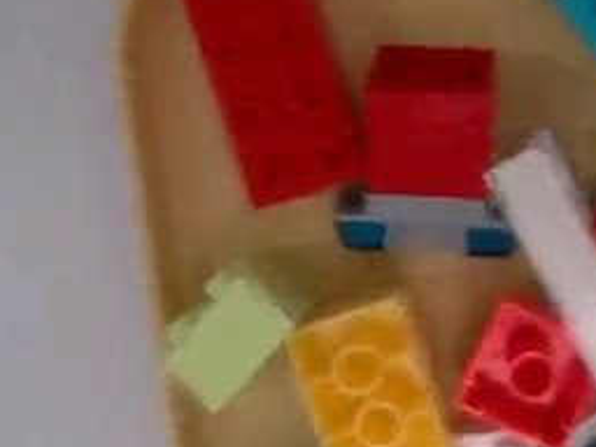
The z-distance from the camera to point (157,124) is 266 millimeters.
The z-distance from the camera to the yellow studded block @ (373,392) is 240 millimeters.
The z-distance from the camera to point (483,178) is 230 millimeters.
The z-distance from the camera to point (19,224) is 281 millimeters.
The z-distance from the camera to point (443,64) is 237 millimeters.
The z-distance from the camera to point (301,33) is 235 millimeters.
